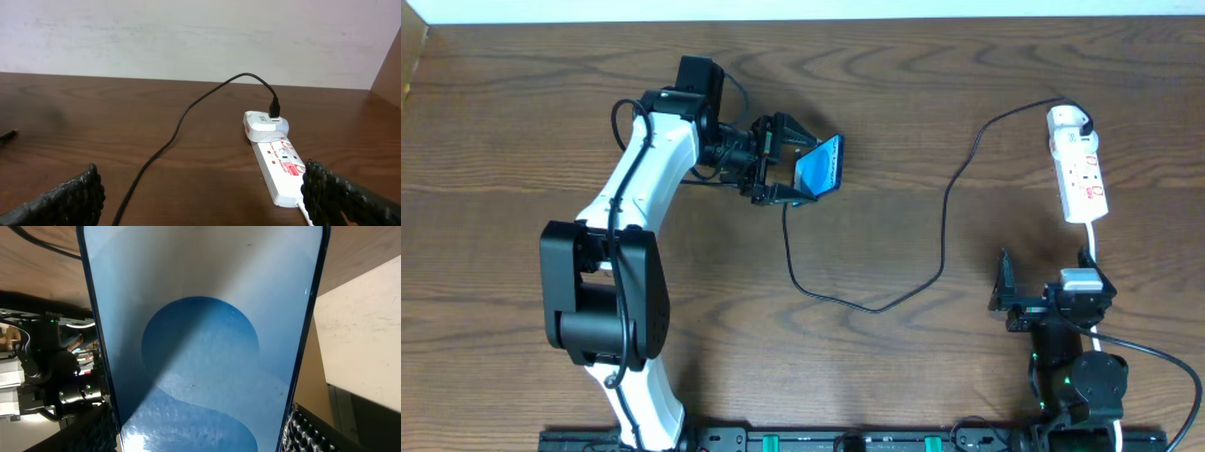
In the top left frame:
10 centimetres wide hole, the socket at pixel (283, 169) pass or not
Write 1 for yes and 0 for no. 1
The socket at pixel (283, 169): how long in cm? I make the socket at pixel (283, 169) about 10.6 centimetres.
